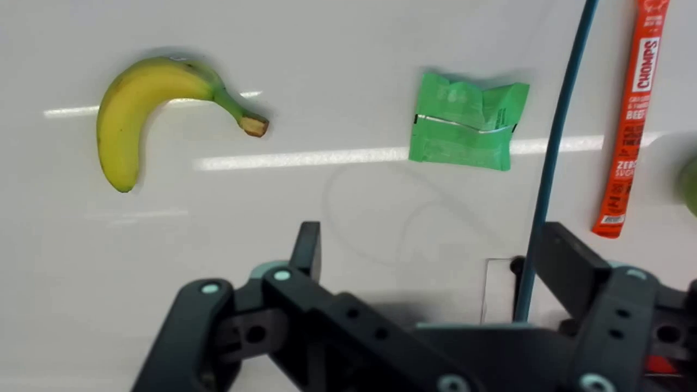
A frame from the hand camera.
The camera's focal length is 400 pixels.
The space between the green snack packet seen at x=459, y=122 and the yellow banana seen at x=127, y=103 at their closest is 0.145 m.
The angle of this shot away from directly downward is 23 deg.
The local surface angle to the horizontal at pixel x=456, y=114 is 15 deg.
